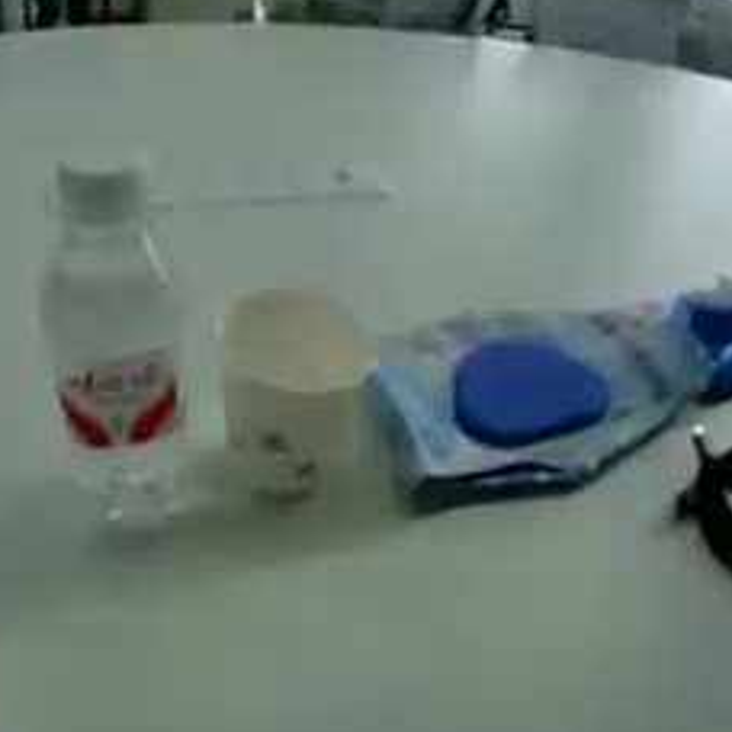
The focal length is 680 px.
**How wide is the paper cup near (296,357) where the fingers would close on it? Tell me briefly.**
From the image, the width of the paper cup near (296,357) is estimated at 61 millimeters.

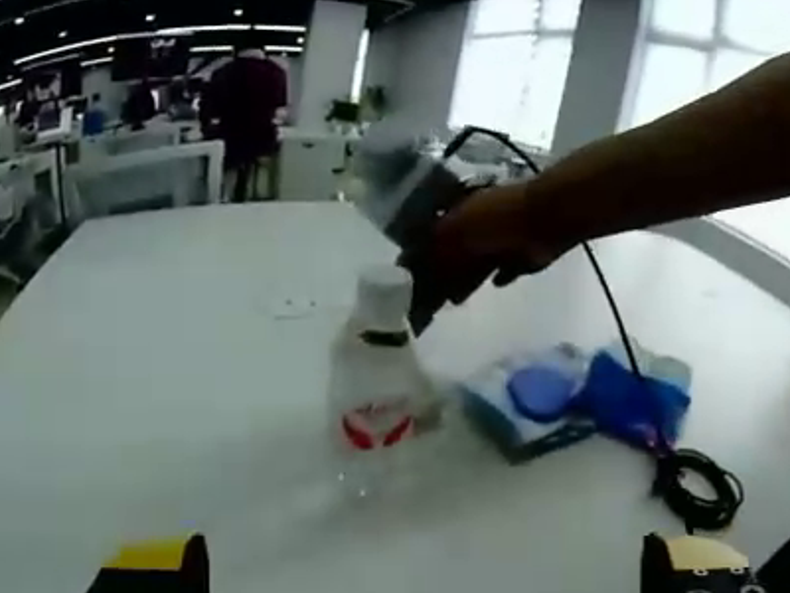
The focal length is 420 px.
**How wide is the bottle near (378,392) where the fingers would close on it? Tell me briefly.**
From the image, the width of the bottle near (378,392) is estimated at 61 millimeters.

